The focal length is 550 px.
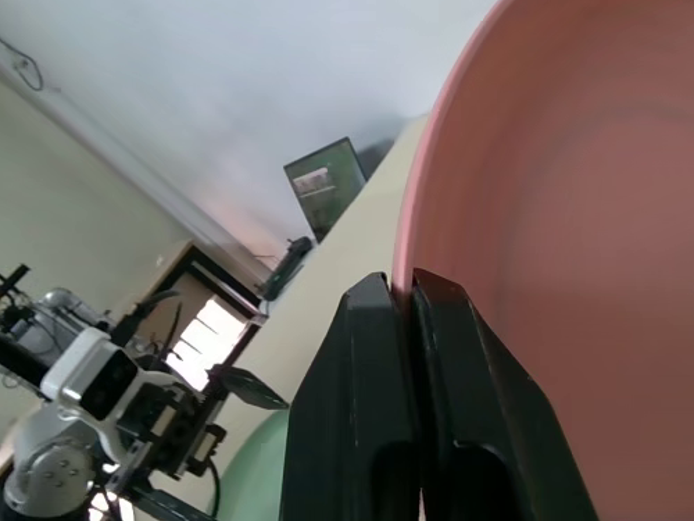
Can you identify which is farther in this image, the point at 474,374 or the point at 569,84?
the point at 569,84

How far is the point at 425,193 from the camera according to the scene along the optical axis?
3.50 inches

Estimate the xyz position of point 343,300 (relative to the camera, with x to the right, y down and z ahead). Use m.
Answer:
(-0.001, 0.006, 0.084)

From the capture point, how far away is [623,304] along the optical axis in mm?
135

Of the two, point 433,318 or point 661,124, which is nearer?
point 433,318

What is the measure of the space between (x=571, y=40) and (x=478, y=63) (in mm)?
44

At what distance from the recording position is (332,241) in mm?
850

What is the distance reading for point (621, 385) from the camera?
0.130 m

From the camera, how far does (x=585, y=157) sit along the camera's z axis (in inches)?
5.35

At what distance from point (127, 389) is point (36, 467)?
100 mm

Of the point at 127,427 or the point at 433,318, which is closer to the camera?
the point at 433,318

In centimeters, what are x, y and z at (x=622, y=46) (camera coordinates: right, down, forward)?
(6.9, -5.4, 13.6)

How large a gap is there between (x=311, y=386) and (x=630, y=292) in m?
0.100

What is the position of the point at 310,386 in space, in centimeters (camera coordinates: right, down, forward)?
(-0.5, 1.6, 7.1)

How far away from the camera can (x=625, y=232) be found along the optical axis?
139 mm

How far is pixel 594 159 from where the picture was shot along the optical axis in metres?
0.137

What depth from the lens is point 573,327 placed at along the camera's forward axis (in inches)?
5.03

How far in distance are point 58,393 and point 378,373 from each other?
0.367 metres

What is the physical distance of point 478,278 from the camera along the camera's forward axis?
118 mm

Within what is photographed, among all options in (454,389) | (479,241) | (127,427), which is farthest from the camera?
(127,427)

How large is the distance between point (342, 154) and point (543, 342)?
0.936m

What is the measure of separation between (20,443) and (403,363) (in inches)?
18.17

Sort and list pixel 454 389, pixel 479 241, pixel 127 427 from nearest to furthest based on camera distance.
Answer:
1. pixel 454 389
2. pixel 479 241
3. pixel 127 427
